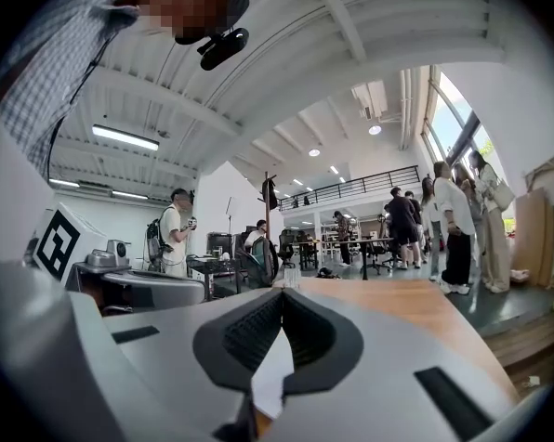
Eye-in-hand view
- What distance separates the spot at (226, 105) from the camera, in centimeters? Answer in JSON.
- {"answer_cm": 156.5}
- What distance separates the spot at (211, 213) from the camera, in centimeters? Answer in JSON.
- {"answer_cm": 312.1}
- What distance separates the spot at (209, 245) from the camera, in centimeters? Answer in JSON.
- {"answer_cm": 296.3}
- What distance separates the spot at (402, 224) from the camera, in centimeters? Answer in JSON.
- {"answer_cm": 213.2}
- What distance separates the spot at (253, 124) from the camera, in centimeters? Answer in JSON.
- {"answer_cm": 176.6}
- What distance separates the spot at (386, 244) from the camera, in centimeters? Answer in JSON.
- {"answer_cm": 227.3}
